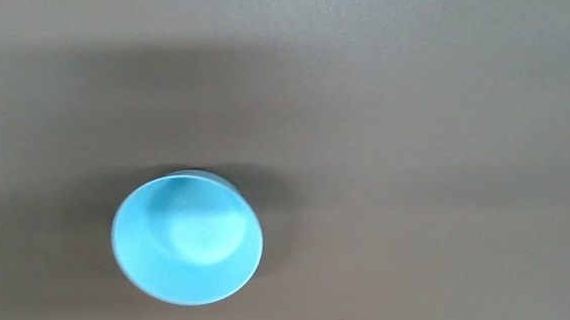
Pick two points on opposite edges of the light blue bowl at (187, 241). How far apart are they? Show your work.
Physical size ≈ 11.4 cm
Opposite edges: (166, 176), (208, 303)
Size in pixels = √((208 - 166)² + (303 - 176)²) = 134 px
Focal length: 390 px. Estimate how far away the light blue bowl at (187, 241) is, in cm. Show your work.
Distance = focal length × physical size / size in pixels = 390 × 11.4 / 134 = 33.2 cm
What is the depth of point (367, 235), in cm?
35.9
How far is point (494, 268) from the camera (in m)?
0.371
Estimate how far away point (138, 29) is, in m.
0.293
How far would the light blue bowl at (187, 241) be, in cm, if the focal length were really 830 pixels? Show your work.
Distance = focal length × physical size / size in pixels = 830 × 11.4 / 134 = 70.6 cm
